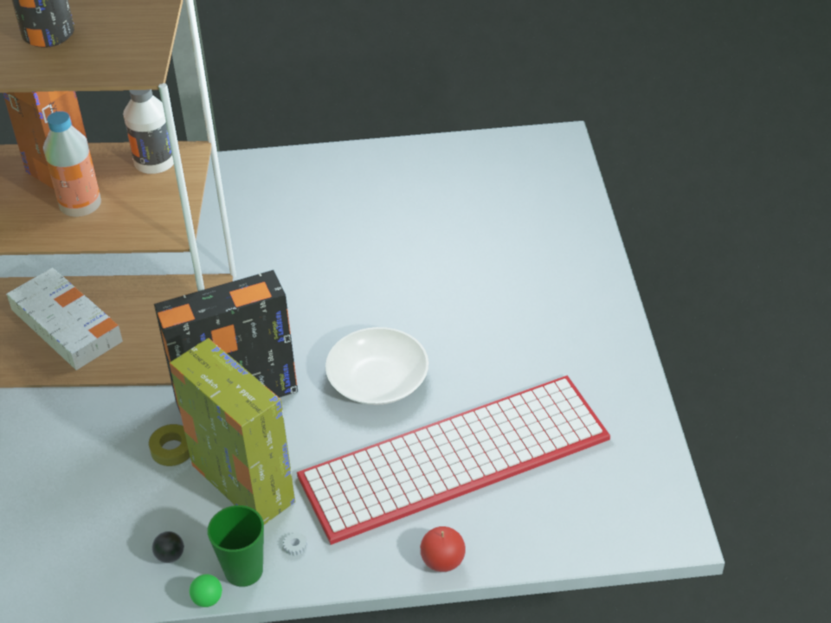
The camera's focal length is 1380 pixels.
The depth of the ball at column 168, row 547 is 1.8 m.
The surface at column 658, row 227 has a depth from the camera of 3.3 m.
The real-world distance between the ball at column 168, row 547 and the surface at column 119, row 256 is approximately 0.6 m.
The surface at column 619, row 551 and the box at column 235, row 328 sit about 0.6 m from each other.
